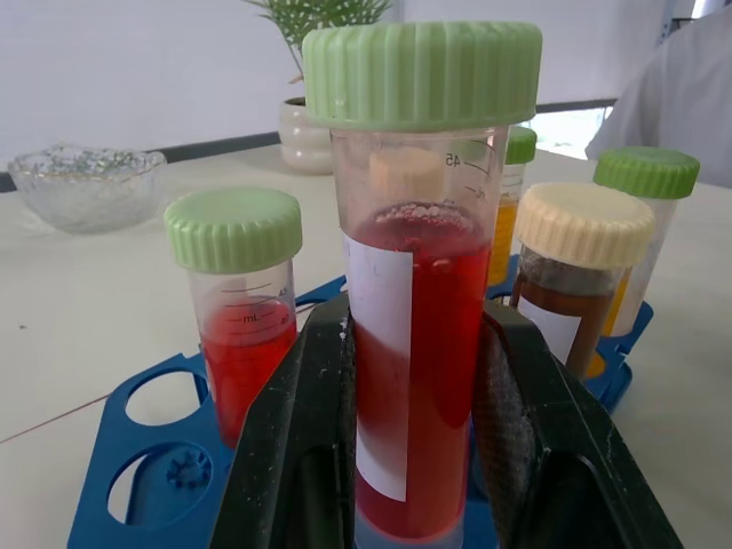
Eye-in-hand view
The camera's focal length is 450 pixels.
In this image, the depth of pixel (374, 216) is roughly 66 mm.
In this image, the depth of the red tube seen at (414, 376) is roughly 76 mm.
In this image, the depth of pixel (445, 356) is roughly 74 mm.
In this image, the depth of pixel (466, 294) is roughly 71 mm.
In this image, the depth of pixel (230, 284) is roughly 116 mm.
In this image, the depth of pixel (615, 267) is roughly 120 mm.
